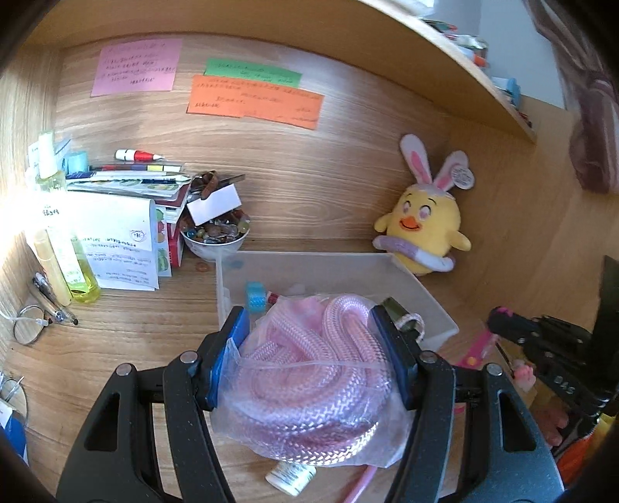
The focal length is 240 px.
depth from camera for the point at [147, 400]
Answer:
6.1 cm
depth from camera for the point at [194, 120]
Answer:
28.5 cm
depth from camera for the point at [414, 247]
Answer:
38.4 cm
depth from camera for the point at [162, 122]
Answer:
26.5 cm
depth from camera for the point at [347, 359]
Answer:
8.5 cm
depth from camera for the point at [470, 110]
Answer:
30.2 cm
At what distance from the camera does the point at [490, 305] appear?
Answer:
36.0 cm
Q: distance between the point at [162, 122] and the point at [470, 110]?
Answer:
51.2 cm
